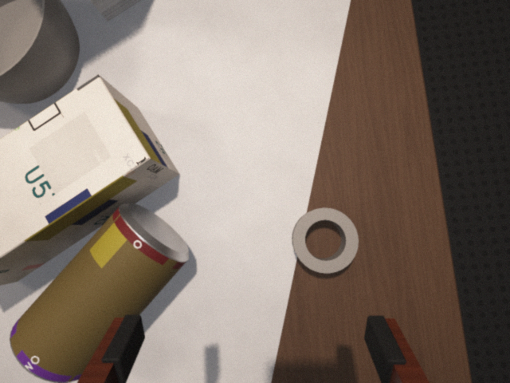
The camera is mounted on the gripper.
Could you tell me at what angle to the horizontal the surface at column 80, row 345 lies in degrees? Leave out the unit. 38
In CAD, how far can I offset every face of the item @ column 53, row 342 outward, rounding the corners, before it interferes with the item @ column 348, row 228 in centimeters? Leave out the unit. 8.3
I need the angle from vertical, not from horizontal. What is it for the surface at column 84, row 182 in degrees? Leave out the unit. 90
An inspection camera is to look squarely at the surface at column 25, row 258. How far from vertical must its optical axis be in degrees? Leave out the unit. 90
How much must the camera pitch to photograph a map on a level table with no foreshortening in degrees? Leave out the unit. 8
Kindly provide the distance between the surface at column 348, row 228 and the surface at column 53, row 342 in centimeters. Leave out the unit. 22.2
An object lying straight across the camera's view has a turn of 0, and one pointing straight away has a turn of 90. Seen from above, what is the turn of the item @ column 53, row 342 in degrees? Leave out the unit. 49
